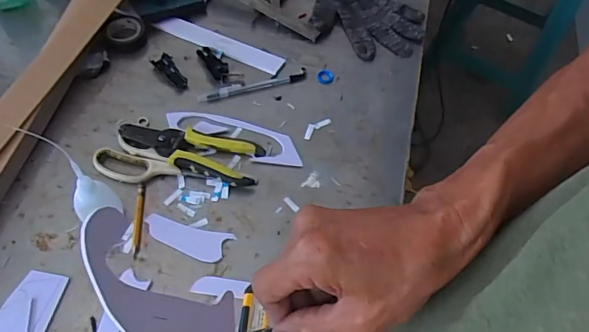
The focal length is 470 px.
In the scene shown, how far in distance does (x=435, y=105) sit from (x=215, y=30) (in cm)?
96.1

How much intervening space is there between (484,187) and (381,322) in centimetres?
9.9

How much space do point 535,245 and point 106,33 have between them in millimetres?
617

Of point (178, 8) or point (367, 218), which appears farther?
point (178, 8)

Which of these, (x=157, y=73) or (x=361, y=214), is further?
(x=157, y=73)

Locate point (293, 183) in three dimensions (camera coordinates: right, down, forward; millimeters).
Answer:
(-1, 21, 570)

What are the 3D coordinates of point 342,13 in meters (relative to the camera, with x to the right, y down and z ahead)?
(0.074, -0.234, 0.727)

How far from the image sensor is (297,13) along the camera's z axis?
0.733 m

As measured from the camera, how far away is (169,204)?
1.785ft

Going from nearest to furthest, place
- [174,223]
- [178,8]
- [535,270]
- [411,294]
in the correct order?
[535,270] → [411,294] → [174,223] → [178,8]

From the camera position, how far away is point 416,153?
60.11 inches

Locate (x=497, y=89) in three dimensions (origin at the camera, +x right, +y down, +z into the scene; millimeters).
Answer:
(671, -253, 1564)

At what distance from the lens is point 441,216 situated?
0.271m

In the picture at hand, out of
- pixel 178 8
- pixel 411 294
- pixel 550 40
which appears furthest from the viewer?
pixel 550 40

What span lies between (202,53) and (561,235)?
538 mm

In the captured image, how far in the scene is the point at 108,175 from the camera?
550 mm

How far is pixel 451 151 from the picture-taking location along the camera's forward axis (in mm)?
1533

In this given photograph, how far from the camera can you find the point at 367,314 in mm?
261

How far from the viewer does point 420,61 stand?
2.301 ft

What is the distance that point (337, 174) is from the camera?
0.581 m

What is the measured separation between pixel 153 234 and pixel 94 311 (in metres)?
0.096

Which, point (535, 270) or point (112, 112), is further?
point (112, 112)

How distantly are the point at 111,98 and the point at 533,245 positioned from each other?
538 millimetres
